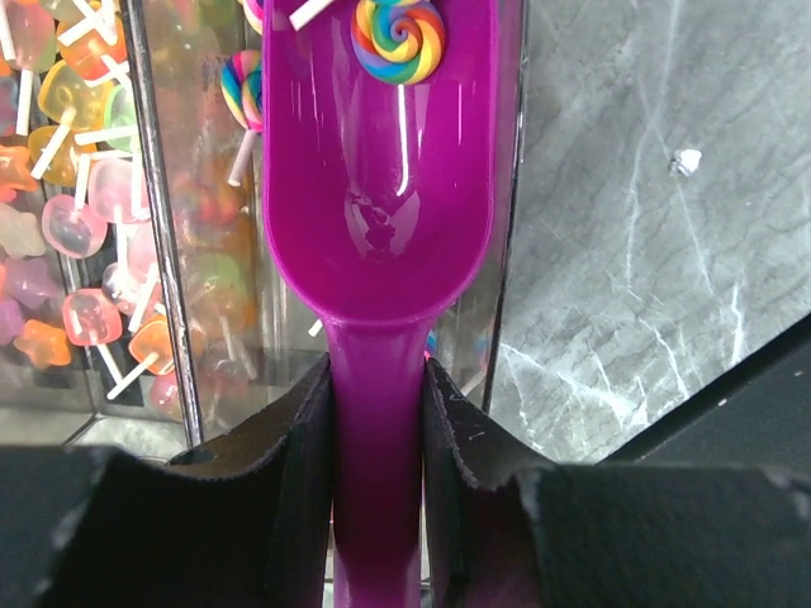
**Question:** how far is the magenta plastic scoop at (378, 170) away from the gripper tips
(a) 2 inches
(b) 1 inch
(c) 5 inches
(d) 11 inches
**Answer:** a

